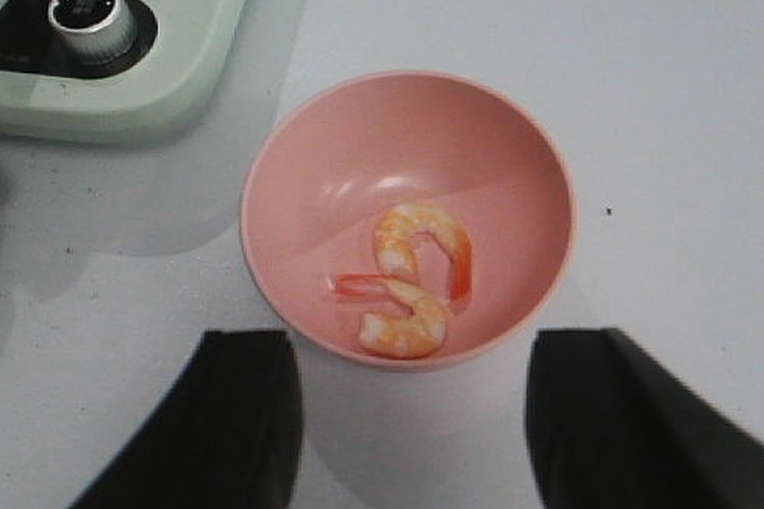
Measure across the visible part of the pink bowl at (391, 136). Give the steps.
True size: about 13.1 cm
Edges: (259, 151), (555, 286)
Size in the image = sqrt((555 - 259)^2 + (286 - 151)^2) = 325 px
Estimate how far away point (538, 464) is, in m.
0.109
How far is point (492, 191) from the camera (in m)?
0.355
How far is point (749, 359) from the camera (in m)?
0.333
